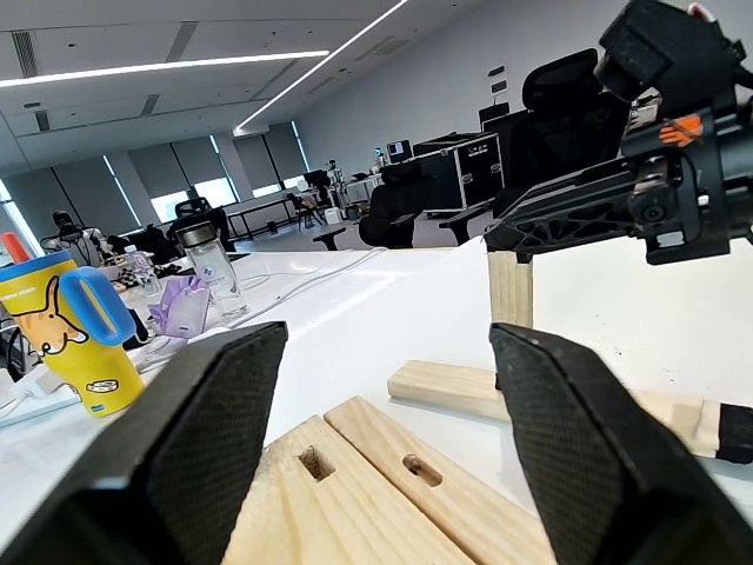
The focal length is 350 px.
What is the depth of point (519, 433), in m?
0.082
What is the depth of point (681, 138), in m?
0.130
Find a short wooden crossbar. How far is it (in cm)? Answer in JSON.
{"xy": [511, 290], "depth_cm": 19.4}
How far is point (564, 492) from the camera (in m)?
0.064
